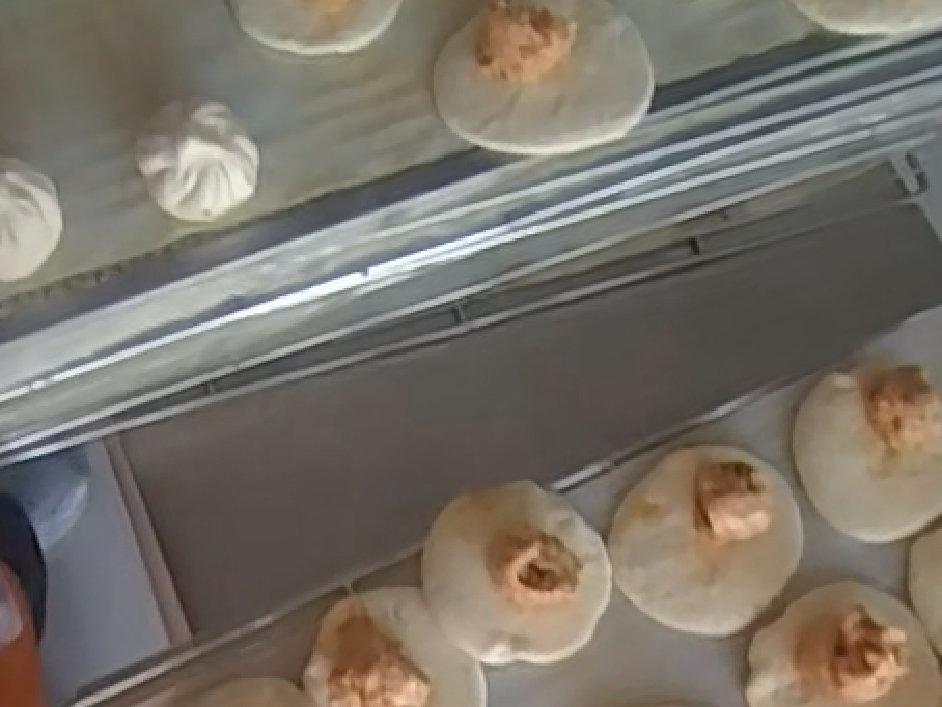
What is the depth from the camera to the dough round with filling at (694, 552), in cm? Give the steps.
Opposite edges: (606, 540), (804, 540)
True span across the line of sight ≈ 9.6 cm
Apparent span = 804 - 606 = 198 px
Focal length ≈ 1180 px
Distance from the camera = focal length × true span / apparent span = 1180 × 9.6 / 198 = 57.2 cm
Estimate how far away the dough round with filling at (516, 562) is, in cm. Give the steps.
Opposite edges: (420, 575), (612, 577)
True span across the line of sight ≈ 9.2 cm
Apparent span = √((612 - 420)² + (577 - 575)²) = 192 px
Distance from the camera = focal length × true span / apparent span = 1180 × 9.2 / 192 = 56.5 cm
